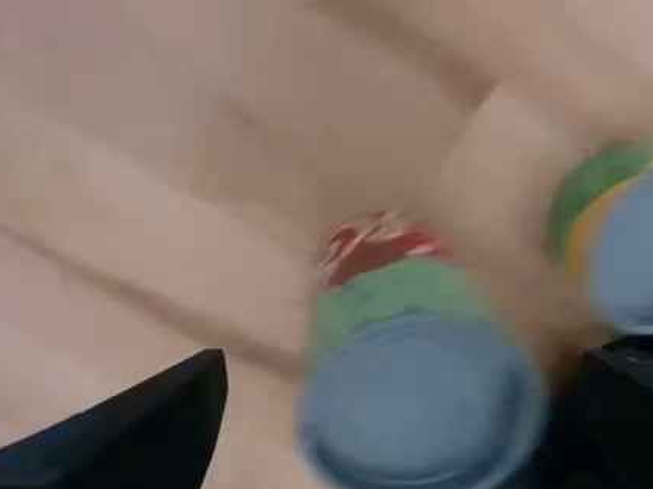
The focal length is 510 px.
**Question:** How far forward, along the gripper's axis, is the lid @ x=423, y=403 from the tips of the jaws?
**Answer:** 0.028 m

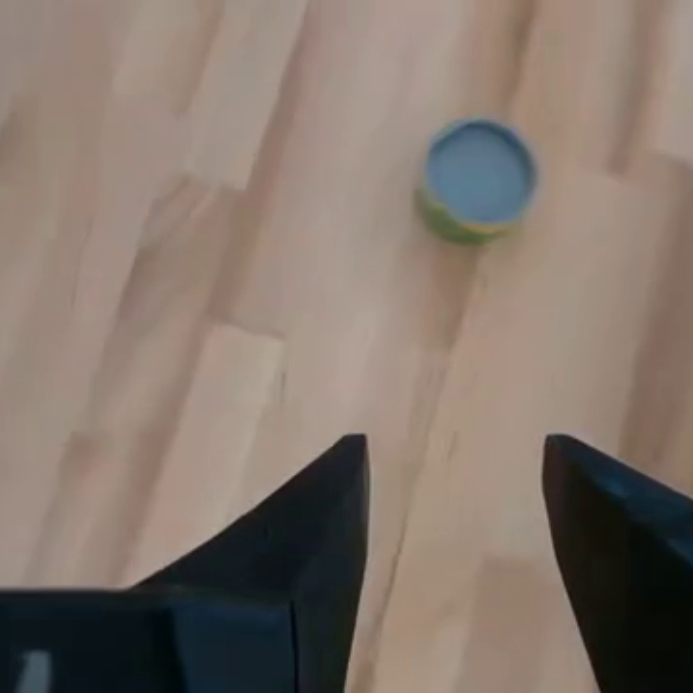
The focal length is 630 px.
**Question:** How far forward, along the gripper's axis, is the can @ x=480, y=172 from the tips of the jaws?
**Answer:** 0.278 m

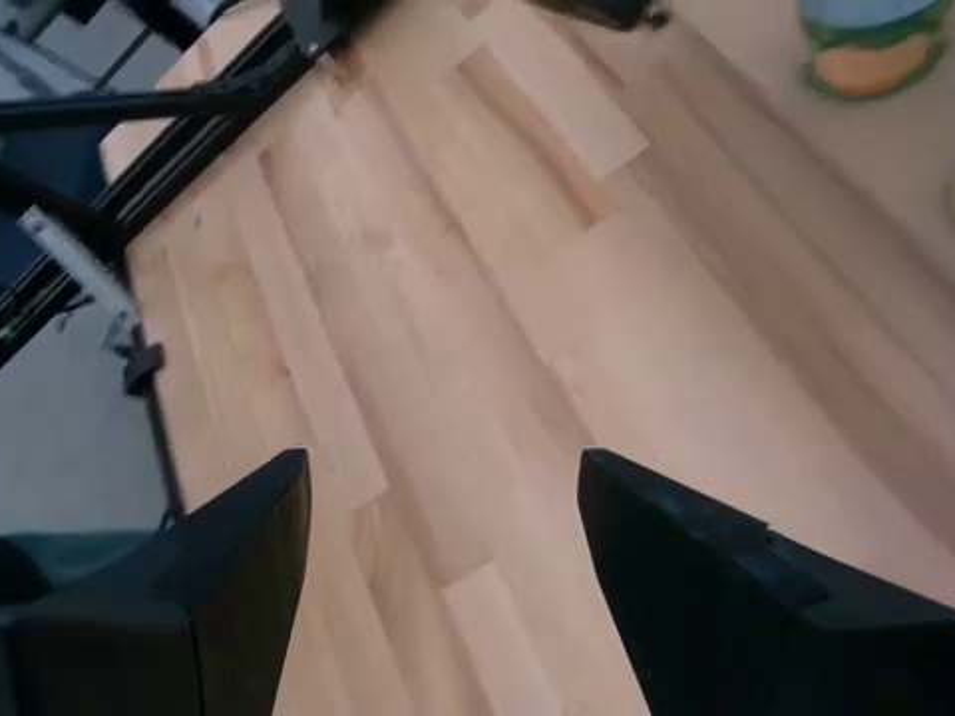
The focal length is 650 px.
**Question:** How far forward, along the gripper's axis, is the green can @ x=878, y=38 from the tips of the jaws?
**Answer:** 0.223 m

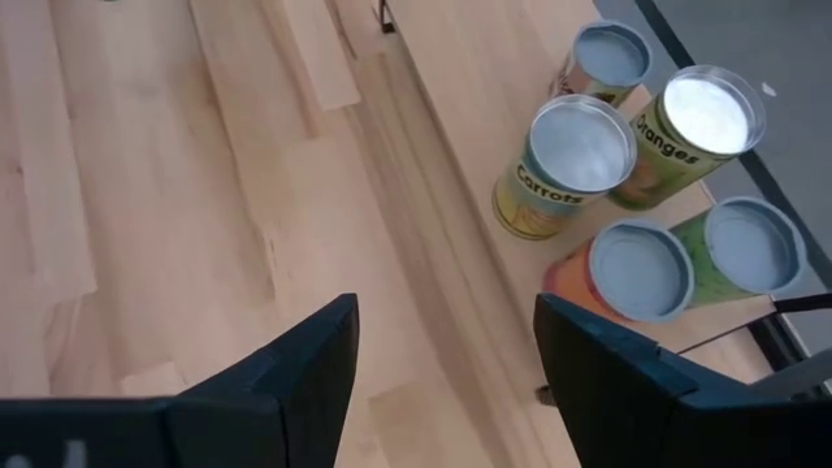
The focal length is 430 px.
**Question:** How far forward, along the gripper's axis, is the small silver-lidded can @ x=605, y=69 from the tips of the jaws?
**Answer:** 0.263 m

